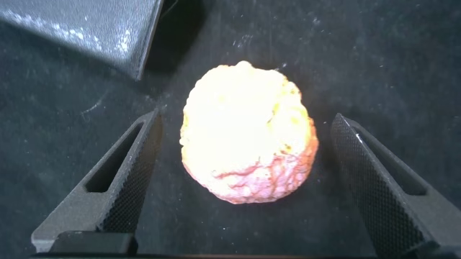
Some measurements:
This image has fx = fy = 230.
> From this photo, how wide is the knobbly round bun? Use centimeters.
About 7.1 cm
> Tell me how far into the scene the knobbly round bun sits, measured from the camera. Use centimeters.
About 10.4 cm
